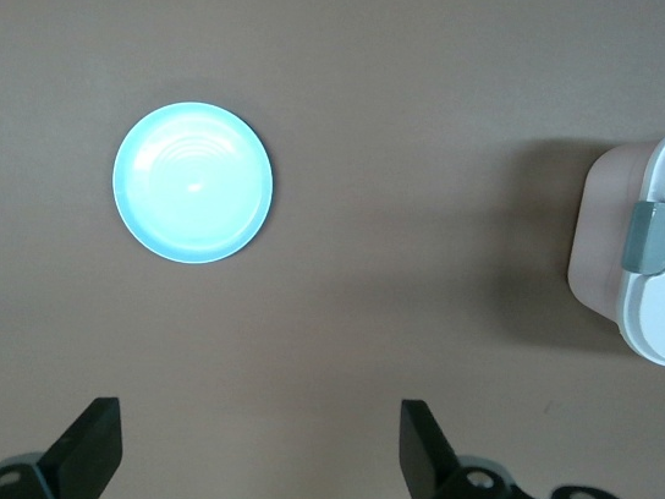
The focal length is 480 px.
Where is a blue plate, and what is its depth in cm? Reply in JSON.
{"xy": [192, 175], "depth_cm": 55.9}
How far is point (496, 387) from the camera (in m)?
0.602
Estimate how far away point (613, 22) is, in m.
0.533
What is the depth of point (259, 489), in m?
0.627
